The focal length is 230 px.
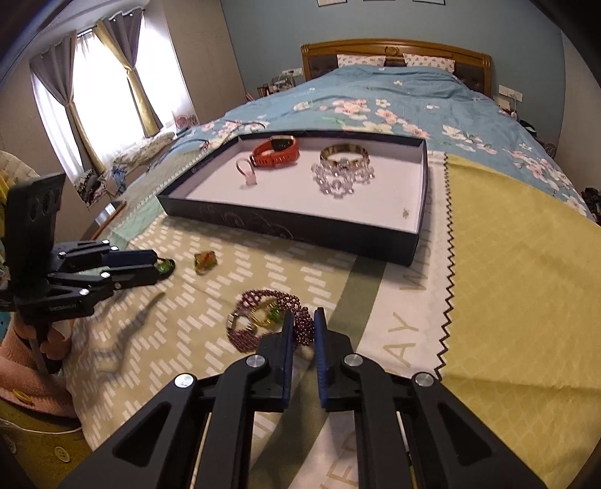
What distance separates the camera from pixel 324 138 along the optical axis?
0.29m

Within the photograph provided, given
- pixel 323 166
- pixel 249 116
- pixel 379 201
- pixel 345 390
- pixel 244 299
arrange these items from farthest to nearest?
pixel 249 116 > pixel 323 166 > pixel 379 201 > pixel 244 299 > pixel 345 390

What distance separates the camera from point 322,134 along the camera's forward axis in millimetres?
289

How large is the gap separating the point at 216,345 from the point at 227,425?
0.10 meters

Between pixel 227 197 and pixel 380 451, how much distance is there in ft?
0.90

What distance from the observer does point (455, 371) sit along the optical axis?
9.8cm

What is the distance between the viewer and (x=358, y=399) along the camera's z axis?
0.06 meters

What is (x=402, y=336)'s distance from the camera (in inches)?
4.79

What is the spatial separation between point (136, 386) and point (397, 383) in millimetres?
175

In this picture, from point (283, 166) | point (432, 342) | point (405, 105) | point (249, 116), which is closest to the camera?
point (432, 342)

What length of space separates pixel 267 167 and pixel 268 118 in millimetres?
819

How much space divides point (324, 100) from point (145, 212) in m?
0.73

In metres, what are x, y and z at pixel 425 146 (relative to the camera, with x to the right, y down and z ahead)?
(0.145, -0.134, 0.219)

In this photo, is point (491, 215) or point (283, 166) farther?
point (283, 166)

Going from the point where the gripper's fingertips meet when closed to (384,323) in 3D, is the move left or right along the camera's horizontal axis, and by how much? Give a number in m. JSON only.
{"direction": "right", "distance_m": 0.049}

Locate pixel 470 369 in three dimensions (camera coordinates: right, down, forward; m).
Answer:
(0.097, 0.063, 0.095)

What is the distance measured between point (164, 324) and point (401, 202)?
0.771ft

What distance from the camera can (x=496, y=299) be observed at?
0.388ft

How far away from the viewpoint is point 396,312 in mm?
133

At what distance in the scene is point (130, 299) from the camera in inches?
7.16

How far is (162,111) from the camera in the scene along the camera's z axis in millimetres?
1846

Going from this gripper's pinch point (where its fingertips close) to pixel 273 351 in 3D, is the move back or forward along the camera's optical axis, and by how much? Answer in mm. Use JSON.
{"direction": "back", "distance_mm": 44}

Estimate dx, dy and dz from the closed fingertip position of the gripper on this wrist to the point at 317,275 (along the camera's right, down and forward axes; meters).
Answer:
(0.010, -0.026, 0.035)

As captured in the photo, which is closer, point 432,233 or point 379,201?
point 432,233

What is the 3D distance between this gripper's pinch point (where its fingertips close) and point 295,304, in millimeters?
19

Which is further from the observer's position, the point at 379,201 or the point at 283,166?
the point at 283,166

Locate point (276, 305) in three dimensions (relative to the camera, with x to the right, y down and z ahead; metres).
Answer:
(-0.016, 0.029, 0.147)
